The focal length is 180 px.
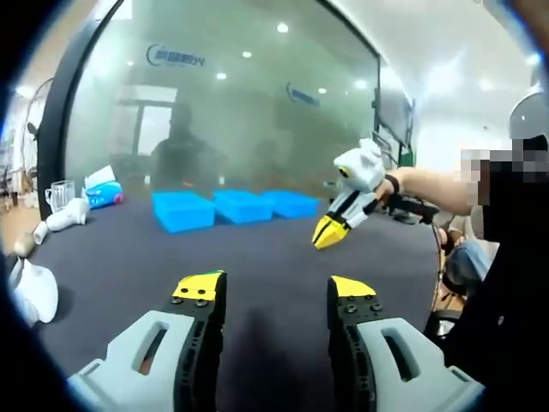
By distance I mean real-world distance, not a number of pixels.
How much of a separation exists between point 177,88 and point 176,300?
682mm

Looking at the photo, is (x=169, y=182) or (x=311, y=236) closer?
(x=311, y=236)

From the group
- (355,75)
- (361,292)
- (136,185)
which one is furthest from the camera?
(355,75)

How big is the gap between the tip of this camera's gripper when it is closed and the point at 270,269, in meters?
0.15

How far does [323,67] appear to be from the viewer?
2.774 ft

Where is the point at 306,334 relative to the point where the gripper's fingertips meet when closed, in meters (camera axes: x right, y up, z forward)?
(0.029, -0.081, 0.019)

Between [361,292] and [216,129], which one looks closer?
[361,292]

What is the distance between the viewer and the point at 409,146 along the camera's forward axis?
3.343 feet

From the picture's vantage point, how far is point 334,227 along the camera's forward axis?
297mm

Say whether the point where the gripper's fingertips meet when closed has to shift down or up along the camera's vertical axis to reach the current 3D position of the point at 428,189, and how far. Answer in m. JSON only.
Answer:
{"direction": "up", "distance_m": 0.075}

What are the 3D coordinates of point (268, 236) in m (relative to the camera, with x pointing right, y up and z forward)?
(-0.026, -0.079, 0.408)

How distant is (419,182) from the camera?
0.29 m

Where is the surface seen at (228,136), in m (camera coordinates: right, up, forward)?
(-0.198, 0.251, 0.647)

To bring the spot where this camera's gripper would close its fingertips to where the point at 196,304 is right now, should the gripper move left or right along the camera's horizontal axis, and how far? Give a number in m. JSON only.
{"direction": "left", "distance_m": 0.037}

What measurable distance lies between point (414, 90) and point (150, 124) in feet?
8.15

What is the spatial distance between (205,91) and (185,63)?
15.1 centimetres

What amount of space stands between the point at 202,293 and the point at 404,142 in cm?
125.9

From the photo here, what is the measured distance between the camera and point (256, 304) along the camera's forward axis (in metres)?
0.18

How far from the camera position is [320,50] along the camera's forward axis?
31.50 inches

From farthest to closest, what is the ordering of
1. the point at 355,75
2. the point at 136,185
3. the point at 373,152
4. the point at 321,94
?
the point at 355,75, the point at 321,94, the point at 136,185, the point at 373,152

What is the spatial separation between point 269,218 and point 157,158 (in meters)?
0.43

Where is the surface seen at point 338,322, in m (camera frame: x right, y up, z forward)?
(0.026, -0.054, 0.065)

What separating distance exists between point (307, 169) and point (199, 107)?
1.979 feet

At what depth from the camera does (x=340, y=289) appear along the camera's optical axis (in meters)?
0.09

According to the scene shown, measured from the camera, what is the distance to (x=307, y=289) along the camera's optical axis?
0.22 m

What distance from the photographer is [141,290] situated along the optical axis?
15.6cm

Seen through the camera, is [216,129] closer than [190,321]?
No
